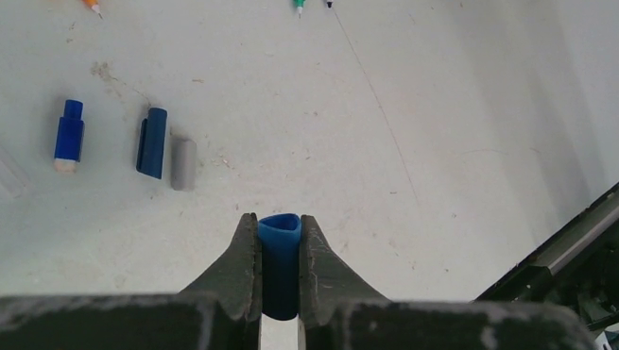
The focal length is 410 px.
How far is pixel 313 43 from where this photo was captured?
0.966 ft

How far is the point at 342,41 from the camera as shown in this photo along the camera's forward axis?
0.306m

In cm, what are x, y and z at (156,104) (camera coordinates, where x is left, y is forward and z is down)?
(9.4, 24.4, -4.3)

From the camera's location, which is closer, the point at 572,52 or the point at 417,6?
the point at 417,6

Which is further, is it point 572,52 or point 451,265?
point 572,52

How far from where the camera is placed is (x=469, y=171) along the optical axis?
350mm

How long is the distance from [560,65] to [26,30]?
1.491 ft

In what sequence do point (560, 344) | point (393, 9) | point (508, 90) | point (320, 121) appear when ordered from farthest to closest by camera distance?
point (508, 90) > point (393, 9) > point (320, 121) > point (560, 344)

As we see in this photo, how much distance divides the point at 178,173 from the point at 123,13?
0.336 ft

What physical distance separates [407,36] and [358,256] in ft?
0.593

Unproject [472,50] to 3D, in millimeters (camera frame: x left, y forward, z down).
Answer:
(-142, 363, -110)

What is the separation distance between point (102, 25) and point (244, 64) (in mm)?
88

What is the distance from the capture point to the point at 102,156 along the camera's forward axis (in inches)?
9.01

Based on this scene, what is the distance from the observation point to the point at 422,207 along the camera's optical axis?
0.326 meters

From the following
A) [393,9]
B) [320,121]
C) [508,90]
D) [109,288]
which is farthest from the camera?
[508,90]

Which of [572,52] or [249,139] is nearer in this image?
[249,139]

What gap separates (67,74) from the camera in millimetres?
224

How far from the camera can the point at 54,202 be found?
21.6 centimetres

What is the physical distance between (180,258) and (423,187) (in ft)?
0.637

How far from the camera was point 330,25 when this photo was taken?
0.990 ft

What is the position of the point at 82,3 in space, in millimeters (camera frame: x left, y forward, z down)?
(133, 230, -101)

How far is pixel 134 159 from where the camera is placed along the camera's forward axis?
0.775ft

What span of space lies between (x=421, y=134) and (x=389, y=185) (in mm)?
53
